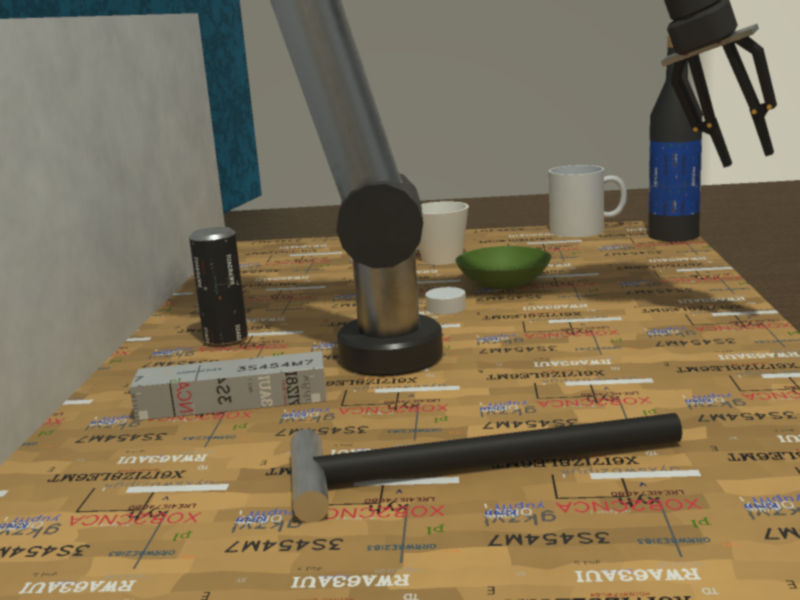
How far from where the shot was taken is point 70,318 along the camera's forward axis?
3.227 feet

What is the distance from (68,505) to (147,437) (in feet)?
0.409

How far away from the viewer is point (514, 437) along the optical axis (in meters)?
0.757

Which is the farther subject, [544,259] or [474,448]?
[544,259]

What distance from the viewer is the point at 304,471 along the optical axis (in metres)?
0.721

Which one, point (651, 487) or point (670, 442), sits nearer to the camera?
point (651, 487)

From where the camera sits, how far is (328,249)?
1.509 m

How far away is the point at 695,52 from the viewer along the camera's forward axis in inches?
36.26

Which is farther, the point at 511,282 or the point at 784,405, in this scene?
the point at 511,282

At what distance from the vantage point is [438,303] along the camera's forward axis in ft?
3.761

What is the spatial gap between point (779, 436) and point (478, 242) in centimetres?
76.0

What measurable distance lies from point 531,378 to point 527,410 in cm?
7.8

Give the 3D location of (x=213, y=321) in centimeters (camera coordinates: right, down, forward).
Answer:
(-21.7, 2.5, 107.9)

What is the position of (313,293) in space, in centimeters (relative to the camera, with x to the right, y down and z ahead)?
(-11.9, -0.9, 127.5)

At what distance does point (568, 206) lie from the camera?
1.465 metres

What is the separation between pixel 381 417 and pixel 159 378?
22.3 centimetres

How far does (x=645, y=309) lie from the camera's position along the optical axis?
43.92 inches

